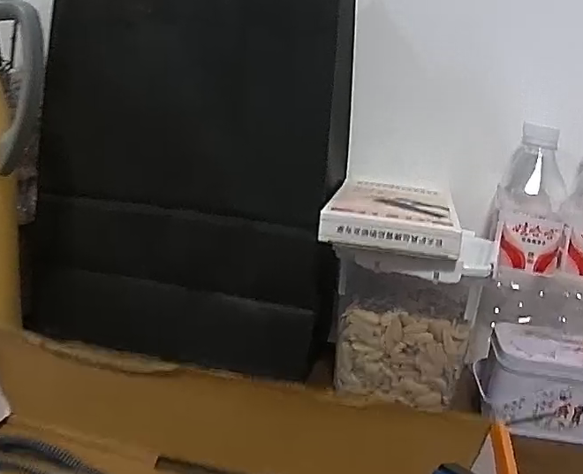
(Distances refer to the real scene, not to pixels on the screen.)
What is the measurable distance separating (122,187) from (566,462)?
1.343ft

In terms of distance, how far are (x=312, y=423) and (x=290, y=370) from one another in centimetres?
16.2

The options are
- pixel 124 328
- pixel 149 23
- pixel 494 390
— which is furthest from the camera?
pixel 124 328

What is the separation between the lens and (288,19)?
0.467 meters

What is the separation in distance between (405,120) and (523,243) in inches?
5.93

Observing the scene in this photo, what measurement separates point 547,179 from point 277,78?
0.243 m

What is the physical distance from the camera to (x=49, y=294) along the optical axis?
1.832 ft

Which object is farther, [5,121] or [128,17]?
[128,17]

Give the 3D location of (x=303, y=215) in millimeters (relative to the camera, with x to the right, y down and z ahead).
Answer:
(9, -16, 490)

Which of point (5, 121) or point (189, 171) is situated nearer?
point (5, 121)

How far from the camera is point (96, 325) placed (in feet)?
1.806

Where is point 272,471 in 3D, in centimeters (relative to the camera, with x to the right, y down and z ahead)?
(-0.9, 13.5, 36.3)

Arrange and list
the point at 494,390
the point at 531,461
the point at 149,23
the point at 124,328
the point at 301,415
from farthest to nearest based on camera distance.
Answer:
1. the point at 124,328
2. the point at 149,23
3. the point at 494,390
4. the point at 531,461
5. the point at 301,415

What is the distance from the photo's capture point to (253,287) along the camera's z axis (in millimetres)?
510

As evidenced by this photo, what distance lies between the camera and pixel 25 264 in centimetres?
56.8

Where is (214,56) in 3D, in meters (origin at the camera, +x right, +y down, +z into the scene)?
(-0.057, -0.140, 0.492)

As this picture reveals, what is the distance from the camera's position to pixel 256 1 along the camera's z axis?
47.3cm

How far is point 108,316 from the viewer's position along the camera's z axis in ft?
1.793

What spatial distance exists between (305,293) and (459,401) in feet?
0.515

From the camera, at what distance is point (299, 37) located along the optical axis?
1.531ft

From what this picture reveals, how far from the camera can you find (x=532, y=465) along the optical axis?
42.5cm

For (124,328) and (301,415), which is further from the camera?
(124,328)

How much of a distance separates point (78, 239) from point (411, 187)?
11.71 inches
